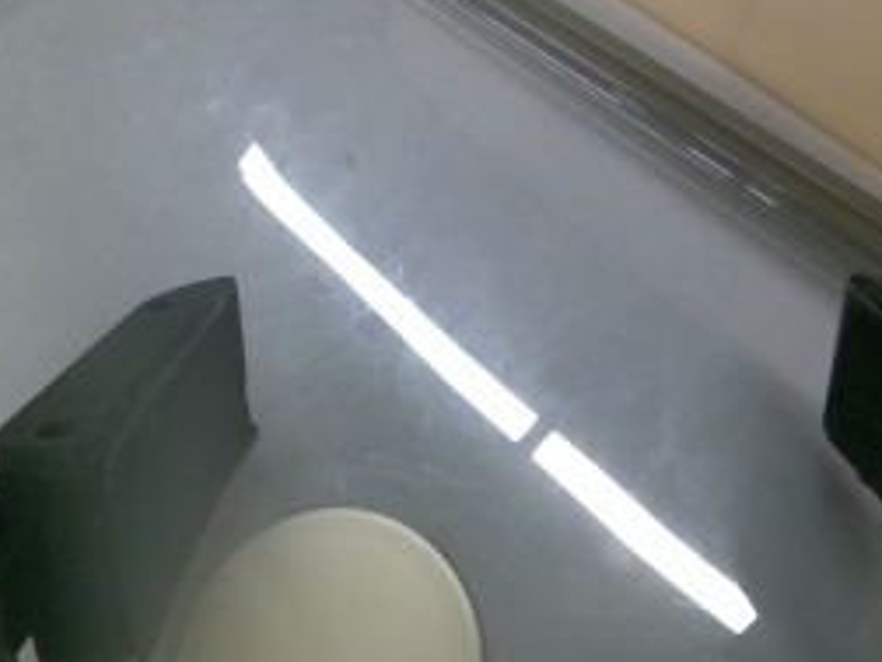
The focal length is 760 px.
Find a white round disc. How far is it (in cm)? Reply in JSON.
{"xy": [334, 611], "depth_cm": 9.2}
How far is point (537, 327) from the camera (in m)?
0.114
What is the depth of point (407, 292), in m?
0.117
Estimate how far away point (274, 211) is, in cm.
12.5
